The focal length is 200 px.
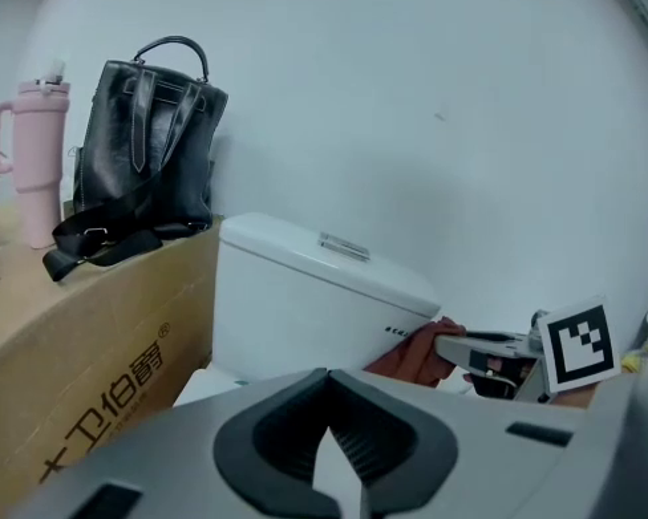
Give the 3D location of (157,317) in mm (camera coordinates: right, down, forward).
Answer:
(-320, 107, 310)

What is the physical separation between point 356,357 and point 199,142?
0.492m

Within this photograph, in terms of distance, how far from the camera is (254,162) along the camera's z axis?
44.2 centimetres

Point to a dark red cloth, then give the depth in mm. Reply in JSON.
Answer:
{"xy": [416, 352], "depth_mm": 222}

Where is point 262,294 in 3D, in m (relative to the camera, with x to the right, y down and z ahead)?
(-0.095, 0.052, 0.296)

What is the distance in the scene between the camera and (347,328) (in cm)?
29.7

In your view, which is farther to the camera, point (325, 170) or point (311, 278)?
point (325, 170)

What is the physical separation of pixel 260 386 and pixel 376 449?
0.194 feet

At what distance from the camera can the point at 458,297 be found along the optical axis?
1.587ft

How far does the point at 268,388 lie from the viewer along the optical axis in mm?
80

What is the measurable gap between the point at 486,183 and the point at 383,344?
447 millimetres

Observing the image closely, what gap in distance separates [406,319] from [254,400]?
0.262 metres

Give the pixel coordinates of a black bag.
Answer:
(149, 137)

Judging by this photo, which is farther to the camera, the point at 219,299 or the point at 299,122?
the point at 299,122

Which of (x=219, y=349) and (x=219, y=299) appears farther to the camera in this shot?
(x=219, y=349)

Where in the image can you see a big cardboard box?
(49, 374)

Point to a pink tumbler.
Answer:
(36, 157)

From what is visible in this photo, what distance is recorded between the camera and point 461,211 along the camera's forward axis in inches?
16.46

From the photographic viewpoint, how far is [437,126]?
368 mm

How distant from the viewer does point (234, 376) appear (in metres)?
0.377

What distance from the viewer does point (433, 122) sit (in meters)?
0.367
